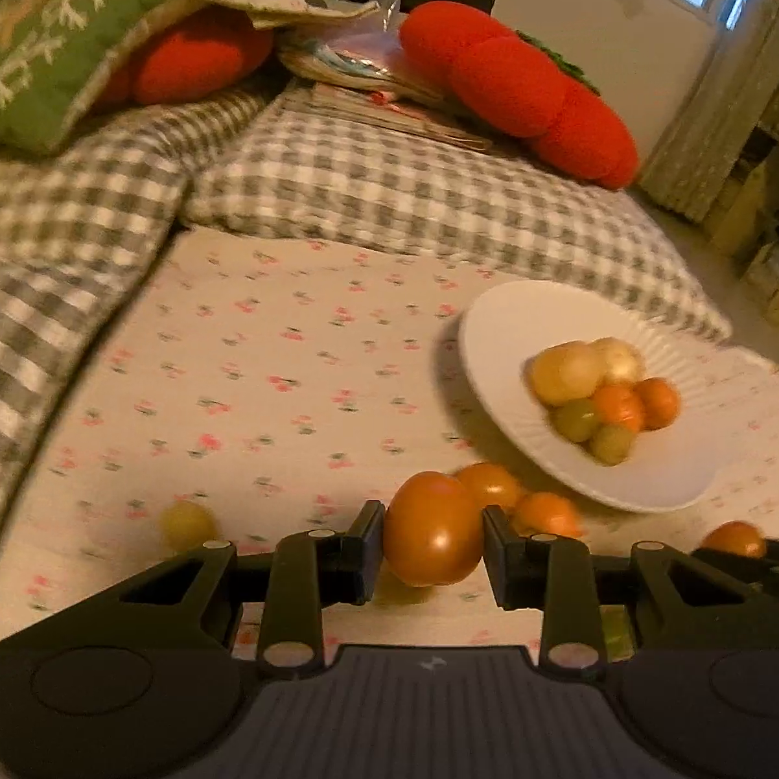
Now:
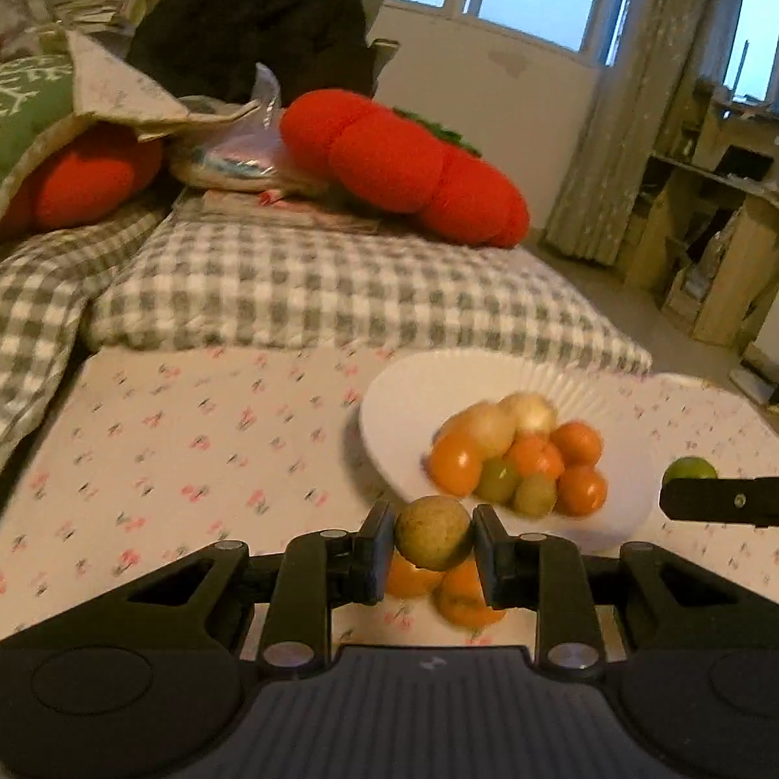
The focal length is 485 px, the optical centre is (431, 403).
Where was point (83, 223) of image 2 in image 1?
[185, 101]
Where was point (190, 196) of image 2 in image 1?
[299, 87]
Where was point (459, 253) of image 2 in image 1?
[567, 186]
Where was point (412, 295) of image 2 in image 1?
[518, 220]
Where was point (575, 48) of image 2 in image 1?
[696, 3]
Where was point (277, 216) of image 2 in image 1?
[387, 118]
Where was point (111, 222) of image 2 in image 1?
[213, 103]
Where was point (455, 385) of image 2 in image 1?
[550, 318]
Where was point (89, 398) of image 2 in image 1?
[181, 277]
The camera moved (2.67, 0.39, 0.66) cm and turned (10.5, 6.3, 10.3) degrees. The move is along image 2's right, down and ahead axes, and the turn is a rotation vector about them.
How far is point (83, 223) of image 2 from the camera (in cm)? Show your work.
In image 1: (185, 101)
Lens distortion: too large to triangulate
Depth by eye ≈ 41.3 cm
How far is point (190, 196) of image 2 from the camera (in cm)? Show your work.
In image 1: (299, 87)
Lens distortion: too large to triangulate
Depth by eye ≈ 48.0 cm
